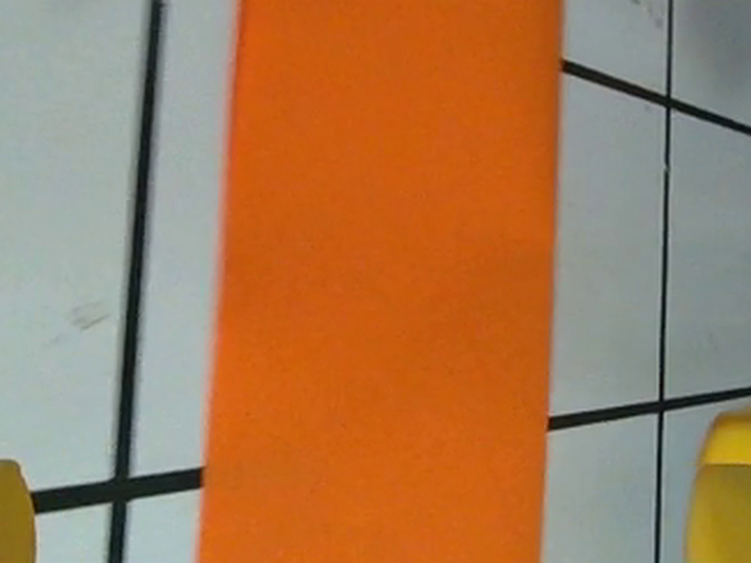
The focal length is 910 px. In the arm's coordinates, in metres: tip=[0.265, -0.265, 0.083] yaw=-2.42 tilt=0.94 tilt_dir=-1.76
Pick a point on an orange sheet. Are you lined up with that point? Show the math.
Orange sheet: pixel (370, 545)
Where the gripper would land, going straight down: (20, 412)
Error right in the picture: about 0.081 m
Error up in the picture: about -0.040 m
Picture right, in the arm's axes = (cos(yaw), sin(yaw)) = (cos(-2.42), sin(-2.42)) = (-0.751, -0.661)
Picture up, in the arm's axes = (-sin(yaw), cos(yaw)) = (0.661, -0.751)
Move = error right * picture right + error up * picture up = 0.081 * (-0.751, -0.661) + (-0.040) * (0.661, -0.751) = (-0.087, -0.024) m
Target = tip + move = (0.265, -0.265) + (-0.087, -0.024) = (0.178, -0.289) m
Distance to move = sqrt((-0.087)^2 + (-0.024)^2) = 0.090 m
Lined up (within 0.02 m)? 0.090 >= 0.02, so no
